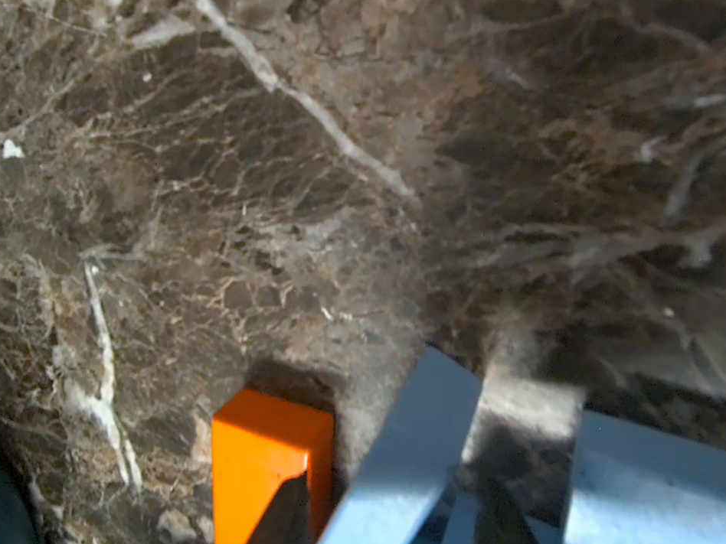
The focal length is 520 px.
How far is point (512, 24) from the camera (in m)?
0.10
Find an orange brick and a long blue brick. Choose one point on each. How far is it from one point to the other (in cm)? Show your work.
Orange brick: at (268, 434), depth ~ 12.5 cm
Long blue brick: at (411, 463), depth ~ 9.6 cm
Gap in the image plane ~ 3.4 cm
Depth gap = 12.5 - 9.6 = 2.9 cm
Distance = sqrt(gap in the image plane**2 + depth gap**2) = sqrt(3.4**2 + 2.9**2) = 4.5 cm
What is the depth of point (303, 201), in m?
0.12
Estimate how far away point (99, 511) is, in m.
0.18
